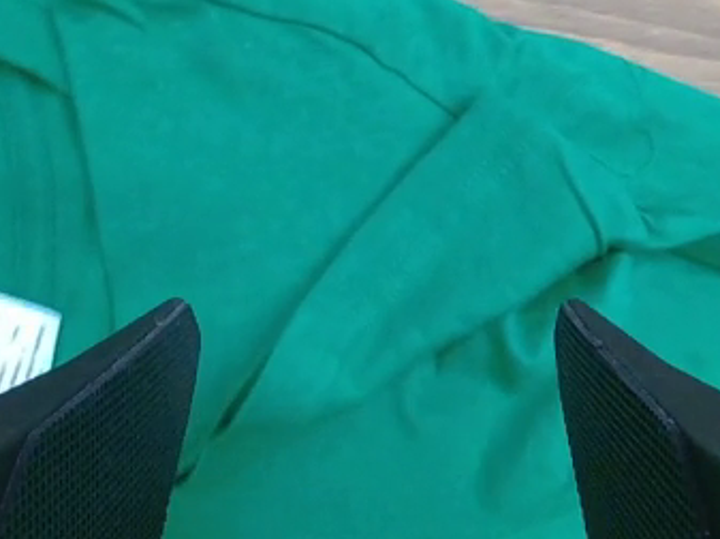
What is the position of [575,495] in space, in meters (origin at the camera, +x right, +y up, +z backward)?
(0.071, -0.074, -0.276)

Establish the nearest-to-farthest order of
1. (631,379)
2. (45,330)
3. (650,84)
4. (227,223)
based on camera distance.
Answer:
(631,379) → (45,330) → (227,223) → (650,84)

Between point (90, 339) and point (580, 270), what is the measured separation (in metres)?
0.155

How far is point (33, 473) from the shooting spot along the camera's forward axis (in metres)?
0.091

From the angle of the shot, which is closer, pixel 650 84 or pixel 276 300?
pixel 276 300

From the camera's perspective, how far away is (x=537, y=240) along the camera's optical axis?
0.861ft

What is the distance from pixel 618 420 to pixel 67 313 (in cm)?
17.8

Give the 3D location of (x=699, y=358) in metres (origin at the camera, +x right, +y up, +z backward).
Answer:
(0.123, -0.032, -0.298)

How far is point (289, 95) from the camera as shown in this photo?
27.0 centimetres

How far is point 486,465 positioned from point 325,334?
0.219 ft

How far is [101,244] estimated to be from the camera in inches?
9.80

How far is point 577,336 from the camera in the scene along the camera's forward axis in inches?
5.25

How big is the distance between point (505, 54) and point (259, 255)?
107mm

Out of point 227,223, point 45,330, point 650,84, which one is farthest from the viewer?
point 650,84

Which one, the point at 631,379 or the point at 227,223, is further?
the point at 227,223

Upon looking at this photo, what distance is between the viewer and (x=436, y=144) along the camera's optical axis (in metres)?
0.274

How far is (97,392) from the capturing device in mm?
107

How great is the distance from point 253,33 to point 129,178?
0.194 ft

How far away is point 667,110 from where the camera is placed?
302mm

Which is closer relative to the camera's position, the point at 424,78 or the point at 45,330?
the point at 45,330

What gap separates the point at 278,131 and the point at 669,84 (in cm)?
14.7

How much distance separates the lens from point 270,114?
268mm

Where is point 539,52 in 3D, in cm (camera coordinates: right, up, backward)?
(6.2, 7.5, -28.4)
